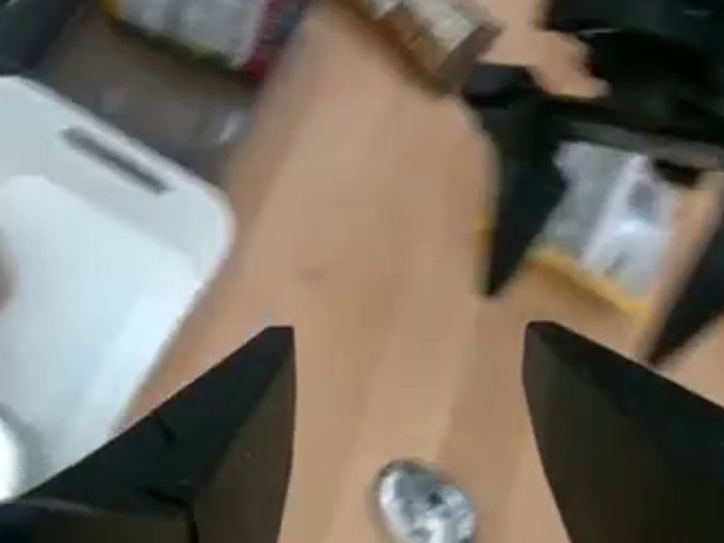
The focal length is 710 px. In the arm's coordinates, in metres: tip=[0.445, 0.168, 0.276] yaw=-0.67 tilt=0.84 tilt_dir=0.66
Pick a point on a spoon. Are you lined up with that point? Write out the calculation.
Spoon: at (424, 502)
Where the gripper would land if lowered vertically: (220, 498)
Error right in the image ≈ 0.105 m
Error up in the image ≈ 0.000 m
Image right, in the arm's axes = (cos(yaw), sin(yaw)) = (cos(-0.67), sin(-0.67)) = (0.784, -0.621)
Image up, in the arm's axes = (-sin(yaw), cos(yaw)) = (0.621, 0.784)
Move = error right × image right + error up × image up = 0.105 × (0.784, -0.621) + 0.000 × (0.621, 0.784) = (0.082, -0.065) m
Target = tip + move = (0.445, 0.168) + (0.082, -0.065) = (0.527, 0.103) m
Length of the move = √(0.082² + (-0.065)²) = 0.105 m
Lined up (within 0.02 m)? 0.105 ≥ 0.02, so no
